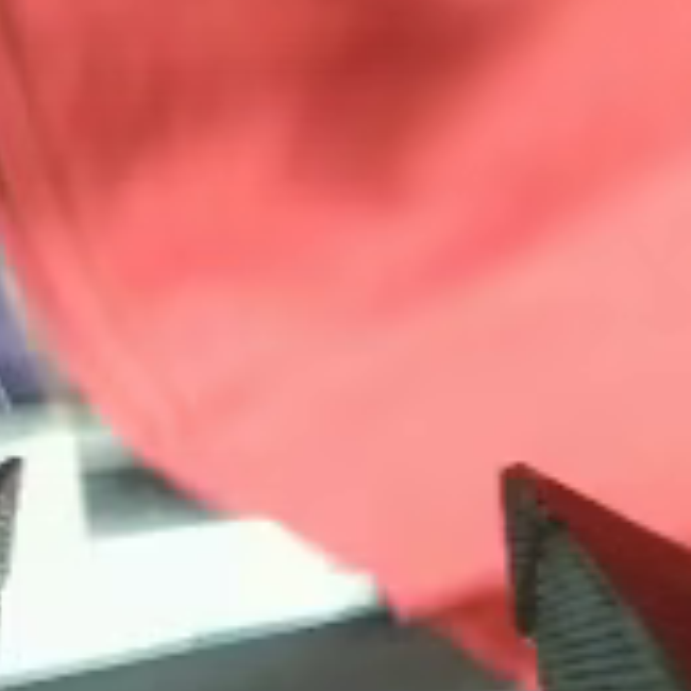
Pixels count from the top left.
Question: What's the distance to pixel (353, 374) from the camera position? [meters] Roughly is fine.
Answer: approximately 0.27 meters

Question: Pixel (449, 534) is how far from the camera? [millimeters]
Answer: approximately 337 millimeters

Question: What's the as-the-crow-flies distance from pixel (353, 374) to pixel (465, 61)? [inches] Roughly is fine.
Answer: approximately 3 inches

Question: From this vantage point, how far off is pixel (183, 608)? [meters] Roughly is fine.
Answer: approximately 0.32 meters

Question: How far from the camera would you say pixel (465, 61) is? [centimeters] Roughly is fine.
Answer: approximately 22 centimeters

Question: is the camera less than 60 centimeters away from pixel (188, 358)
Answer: yes

